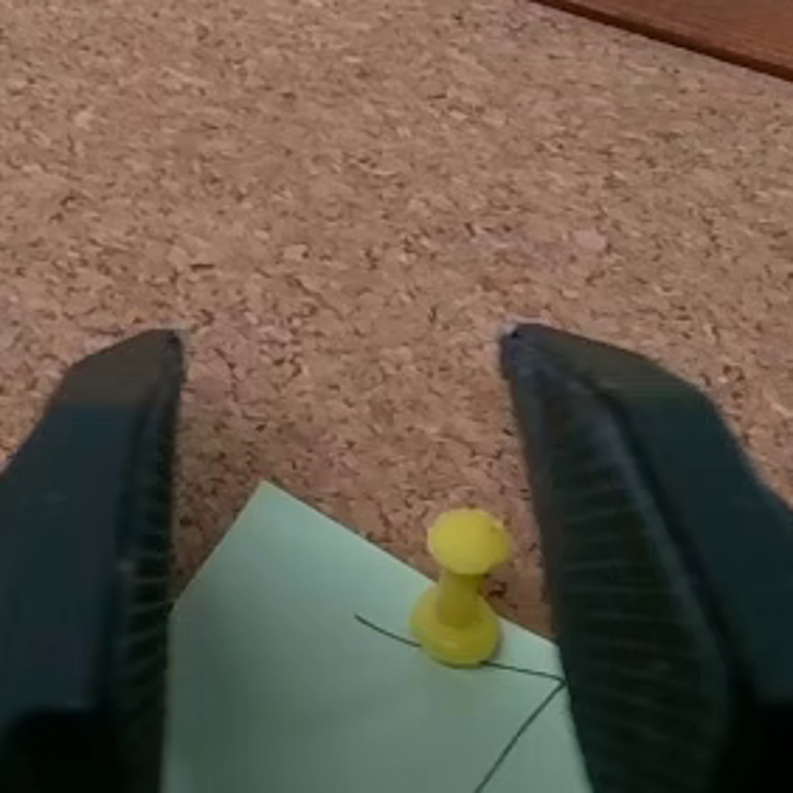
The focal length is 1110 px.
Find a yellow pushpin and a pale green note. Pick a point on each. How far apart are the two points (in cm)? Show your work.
Yellow pushpin: at (462, 580), depth ~ 9.2 cm
Pale green note: at (316, 774), depth ~ 9.0 cm
Difference in the image plane ~ 2.0 cm
Depth difference = 9.2 - 9.0 = 0.2 cm
Total distance = sqrt(difference in the image plane**2 + depth difference**2) = sqrt(2.0**2 + 0.2**2) = 2.0 cm
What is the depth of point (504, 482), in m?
0.108
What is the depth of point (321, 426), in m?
0.112
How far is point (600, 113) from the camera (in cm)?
14.3
